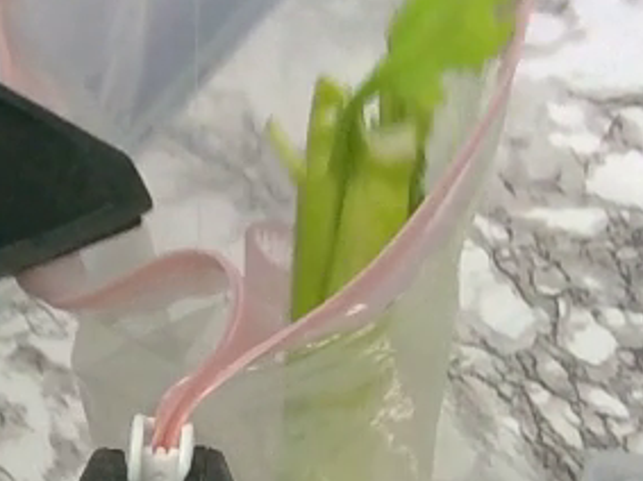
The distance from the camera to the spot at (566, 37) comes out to 56.0 cm.
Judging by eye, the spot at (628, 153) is 51.1 cm from the camera.
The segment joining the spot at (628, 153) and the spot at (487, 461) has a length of 19.0 cm.
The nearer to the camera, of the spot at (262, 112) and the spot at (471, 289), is the spot at (471, 289).
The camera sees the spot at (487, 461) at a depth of 43.4 cm.
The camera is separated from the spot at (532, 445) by 43.5 cm.
